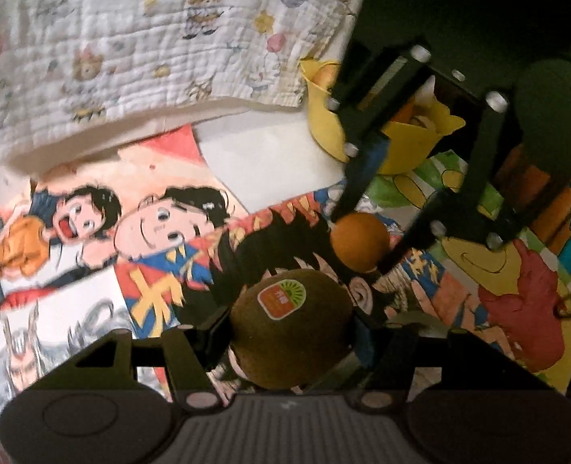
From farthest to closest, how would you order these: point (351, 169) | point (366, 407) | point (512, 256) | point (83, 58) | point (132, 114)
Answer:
1. point (512, 256)
2. point (132, 114)
3. point (83, 58)
4. point (351, 169)
5. point (366, 407)

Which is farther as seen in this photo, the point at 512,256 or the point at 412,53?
the point at 512,256

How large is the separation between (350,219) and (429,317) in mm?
131

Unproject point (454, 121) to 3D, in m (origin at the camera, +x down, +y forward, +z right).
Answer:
(-0.148, 0.329, 0.221)

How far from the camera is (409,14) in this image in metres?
0.100

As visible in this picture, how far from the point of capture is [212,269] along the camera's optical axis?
242 millimetres

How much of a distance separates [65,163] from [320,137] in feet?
1.010

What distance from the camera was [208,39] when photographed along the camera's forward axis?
0.252 m

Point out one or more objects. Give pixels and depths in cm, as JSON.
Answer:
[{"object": "small round orange fruit", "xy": [361, 243], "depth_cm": 15.7}, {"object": "brown kiwi", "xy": [290, 340], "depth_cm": 12.6}, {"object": "quilted cartoon-print cloth", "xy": [145, 42], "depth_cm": 21.6}, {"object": "yellow flower-edged bowl", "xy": [322, 122], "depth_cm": 33.6}]

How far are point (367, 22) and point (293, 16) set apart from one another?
224 millimetres

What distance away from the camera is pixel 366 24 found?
118 millimetres

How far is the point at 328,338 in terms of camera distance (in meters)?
0.130

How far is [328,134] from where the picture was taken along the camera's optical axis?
1.117ft

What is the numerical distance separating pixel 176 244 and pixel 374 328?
0.645ft

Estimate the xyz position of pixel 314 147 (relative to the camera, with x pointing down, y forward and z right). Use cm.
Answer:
(-11.3, 38.9, 3.8)

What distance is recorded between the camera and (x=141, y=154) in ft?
1.006

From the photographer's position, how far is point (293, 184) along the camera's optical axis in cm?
33.5

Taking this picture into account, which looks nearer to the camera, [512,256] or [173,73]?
[173,73]
